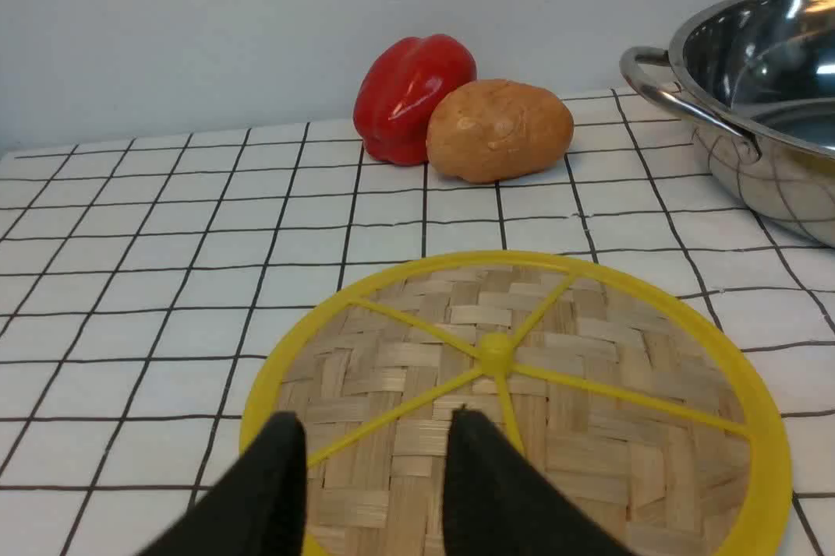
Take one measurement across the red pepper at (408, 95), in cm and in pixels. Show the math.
Real span ≈ 9.3 cm
Opposite edges: (372, 157), (445, 35)
Apparent span = √((445 - 372)² + (157 - 35)²) = 142 px
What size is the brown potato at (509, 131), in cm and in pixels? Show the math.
Real span ≈ 8.9 cm
Opposite edges: (428, 131), (572, 131)
Apparent span = 572 - 428 = 144 px
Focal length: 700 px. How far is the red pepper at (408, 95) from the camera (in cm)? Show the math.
Depth = focal length × real span / apparent span = 700 × 9.3 / 142 = 45.8 cm
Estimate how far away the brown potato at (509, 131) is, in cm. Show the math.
Depth = focal length × real span / apparent span = 700 × 8.9 / 144 = 43.3 cm
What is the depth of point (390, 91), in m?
0.46
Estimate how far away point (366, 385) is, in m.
0.30
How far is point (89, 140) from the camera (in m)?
0.58
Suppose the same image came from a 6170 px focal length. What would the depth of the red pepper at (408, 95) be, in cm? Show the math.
Depth = focal length × real span / apparent span = 6170 × 9.3 / 142 = 404.1 cm
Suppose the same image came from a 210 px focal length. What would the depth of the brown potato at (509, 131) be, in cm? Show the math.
Depth = focal length × real span / apparent span = 210 × 8.9 / 144 = 13.0 cm
